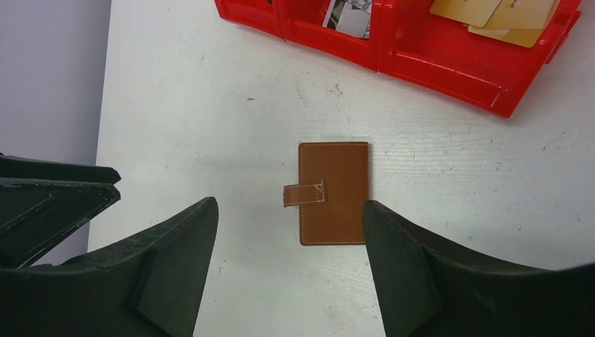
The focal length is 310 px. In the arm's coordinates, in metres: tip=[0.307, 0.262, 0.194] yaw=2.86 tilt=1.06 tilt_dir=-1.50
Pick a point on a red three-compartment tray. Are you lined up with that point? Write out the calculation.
Red three-compartment tray: pixel (449, 67)
Where the gripper would land, going straight down: (388, 199)
Error right in the image ≈ 0.063 m
Error up in the image ≈ 0.110 m
Image right, in the arm's axes = (cos(yaw), sin(yaw)) = (cos(2.86), sin(2.86)) = (-0.961, 0.278)
Image up, in the arm's axes = (-sin(yaw), cos(yaw)) = (-0.278, -0.961)
Move = error right * image right + error up * image up = 0.063 * (-0.961, 0.278) + 0.110 * (-0.278, -0.961) = (-0.091, -0.088) m
New position = tip + move = (0.307, 0.262) + (-0.091, -0.088) = (0.216, 0.174) m
Length of the move = sqrt((-0.091)^2 + (-0.088)^2) = 0.127 m
Lined up (within 0.02 m)? 0.127 >= 0.02, so no
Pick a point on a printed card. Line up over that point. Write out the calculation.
Printed card: pixel (348, 14)
Where the gripper would land, going straight down: (388, 199)
Error right in the image ≈ -0.036 m
Error up in the image ≈ 0.202 m
Image right, in the arm's axes = (cos(yaw), sin(yaw)) = (cos(2.86), sin(2.86)) = (-0.961, 0.278)
Image up, in the arm's axes = (-sin(yaw), cos(yaw)) = (-0.278, -0.961)
Move = error right * image right + error up * image up = -0.036 * (-0.961, 0.278) + 0.202 * (-0.278, -0.961) = (-0.022, -0.204) m
New position = tip + move = (0.307, 0.262) + (-0.022, -0.204) = (0.285, 0.058) m
Length of the move = sqrt((-0.022)^2 + (-0.204)^2) = 0.205 m
Lined up before moving (within 0.02 m)? 0.205 >= 0.02, so no
